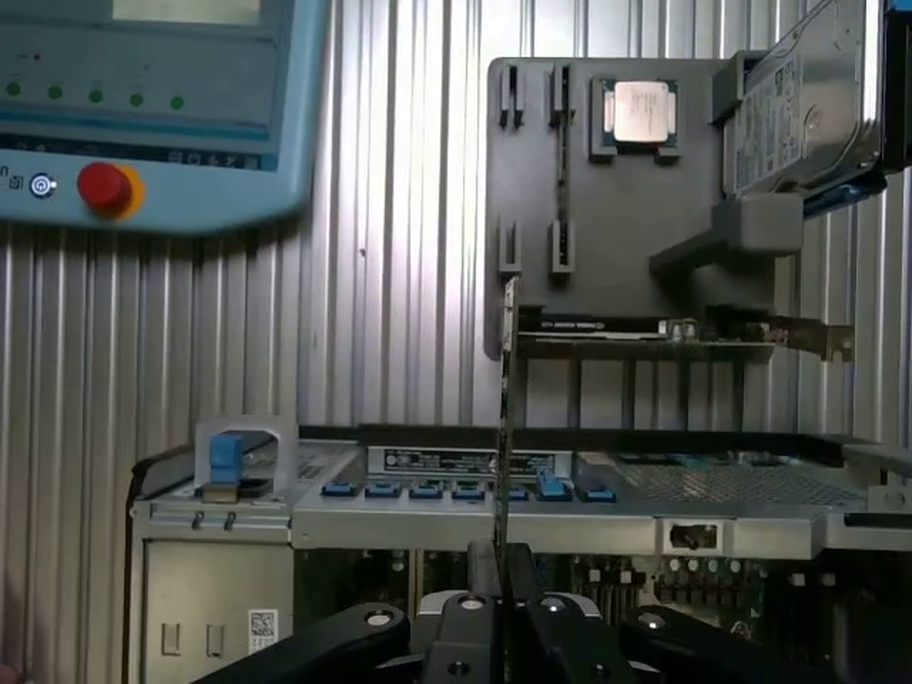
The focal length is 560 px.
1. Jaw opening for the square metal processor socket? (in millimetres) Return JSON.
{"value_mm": 50}
